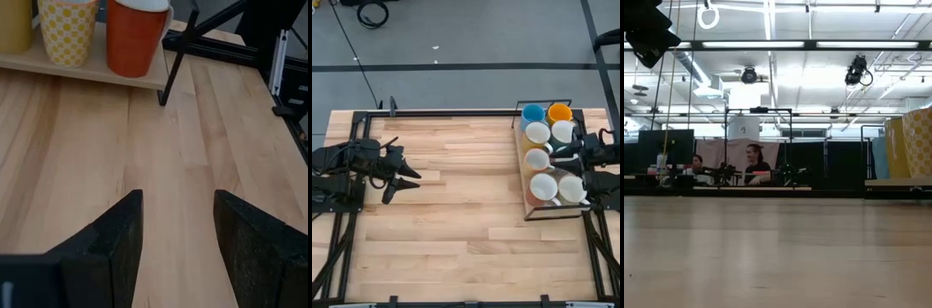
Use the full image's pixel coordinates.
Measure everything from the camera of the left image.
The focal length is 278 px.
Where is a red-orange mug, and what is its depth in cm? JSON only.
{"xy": [135, 34], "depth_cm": 41.1}
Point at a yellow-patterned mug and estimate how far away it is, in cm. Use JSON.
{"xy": [68, 31], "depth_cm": 40.6}
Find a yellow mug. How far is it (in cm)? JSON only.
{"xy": [2, 20], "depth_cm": 40.6}
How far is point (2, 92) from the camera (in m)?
0.45
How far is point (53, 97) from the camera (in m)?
0.47
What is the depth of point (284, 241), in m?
0.07
